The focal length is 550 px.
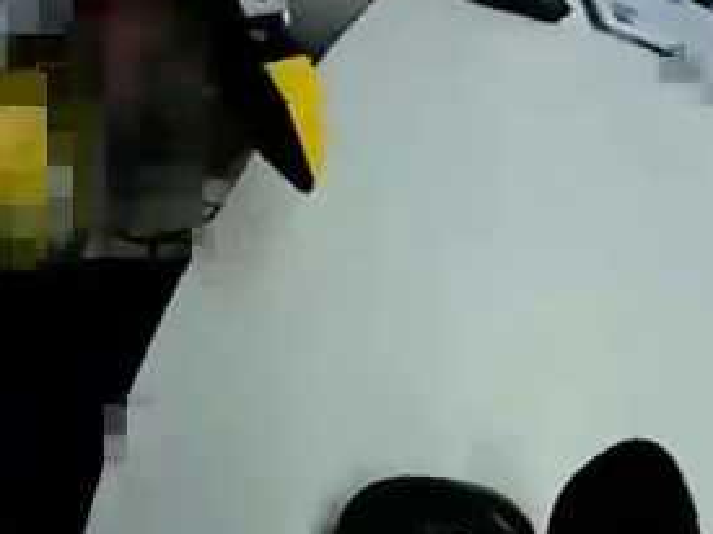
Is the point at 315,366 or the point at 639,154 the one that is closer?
the point at 315,366

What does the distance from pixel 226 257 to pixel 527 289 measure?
0.382ft

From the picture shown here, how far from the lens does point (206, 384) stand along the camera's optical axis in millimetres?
167

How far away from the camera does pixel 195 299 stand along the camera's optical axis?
0.190 meters

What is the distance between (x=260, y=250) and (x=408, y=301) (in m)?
0.060

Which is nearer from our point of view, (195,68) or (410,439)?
(410,439)

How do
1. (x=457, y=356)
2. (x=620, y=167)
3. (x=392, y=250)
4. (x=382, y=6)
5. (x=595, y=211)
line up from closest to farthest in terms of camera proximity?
(x=457, y=356) → (x=392, y=250) → (x=595, y=211) → (x=620, y=167) → (x=382, y=6)

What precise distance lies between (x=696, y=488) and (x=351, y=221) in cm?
16.8

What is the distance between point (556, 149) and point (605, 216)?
5.5 cm

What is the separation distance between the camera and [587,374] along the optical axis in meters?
0.184

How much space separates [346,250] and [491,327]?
0.206 ft

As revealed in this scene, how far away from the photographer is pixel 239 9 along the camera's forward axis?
7.08 inches

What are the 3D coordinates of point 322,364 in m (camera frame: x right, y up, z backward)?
(-0.011, -0.031, -0.176)

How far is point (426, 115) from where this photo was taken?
28.9 cm

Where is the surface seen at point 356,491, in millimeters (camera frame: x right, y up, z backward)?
(-2, -63, -147)

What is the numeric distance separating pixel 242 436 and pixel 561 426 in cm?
10.4

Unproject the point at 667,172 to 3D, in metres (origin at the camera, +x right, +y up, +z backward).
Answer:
(0.183, 0.069, -0.298)

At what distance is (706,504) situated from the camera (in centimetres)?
15.0

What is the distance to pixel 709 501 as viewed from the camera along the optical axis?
151mm

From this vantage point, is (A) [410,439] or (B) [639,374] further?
(B) [639,374]

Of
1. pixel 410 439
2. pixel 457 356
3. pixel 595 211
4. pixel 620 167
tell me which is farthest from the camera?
pixel 620 167

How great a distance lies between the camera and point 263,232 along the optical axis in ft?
0.705

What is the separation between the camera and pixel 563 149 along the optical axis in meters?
0.288
